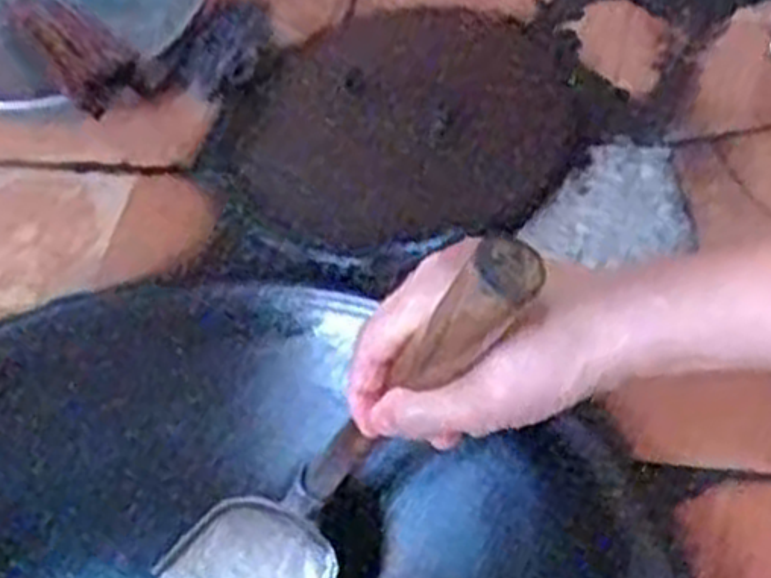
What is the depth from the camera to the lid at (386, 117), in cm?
80.8
